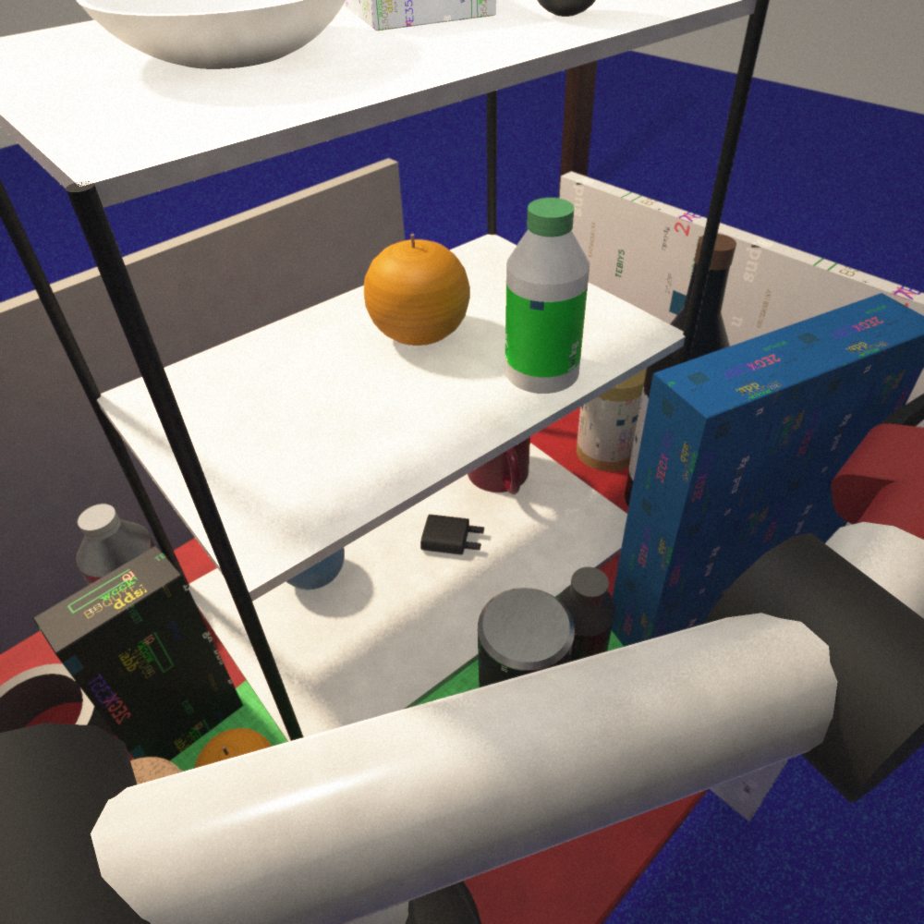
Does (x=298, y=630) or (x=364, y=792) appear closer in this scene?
(x=364, y=792)

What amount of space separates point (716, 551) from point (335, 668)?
0.339 m

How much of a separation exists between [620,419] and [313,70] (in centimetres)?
51.7

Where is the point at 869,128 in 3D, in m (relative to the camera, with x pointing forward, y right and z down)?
(3.874, 2.153, -1.762)

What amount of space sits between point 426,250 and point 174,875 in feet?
1.424

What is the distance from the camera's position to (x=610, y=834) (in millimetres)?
551

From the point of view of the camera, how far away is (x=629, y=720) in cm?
29.1

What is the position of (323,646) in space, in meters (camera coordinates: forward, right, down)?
(0.665, -0.125, 0.167)

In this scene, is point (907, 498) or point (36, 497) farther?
point (36, 497)

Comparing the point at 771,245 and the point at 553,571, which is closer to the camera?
the point at 553,571

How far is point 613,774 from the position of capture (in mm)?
283

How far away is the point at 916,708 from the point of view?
303 millimetres

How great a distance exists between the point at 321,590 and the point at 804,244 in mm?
2913

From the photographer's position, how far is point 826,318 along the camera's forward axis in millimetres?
524

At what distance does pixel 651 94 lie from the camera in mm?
4378

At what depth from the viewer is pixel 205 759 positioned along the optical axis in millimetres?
546

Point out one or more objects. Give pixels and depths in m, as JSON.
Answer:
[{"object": "bowl", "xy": [214, 30], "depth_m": 0.314}]

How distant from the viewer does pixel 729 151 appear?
1.606 ft
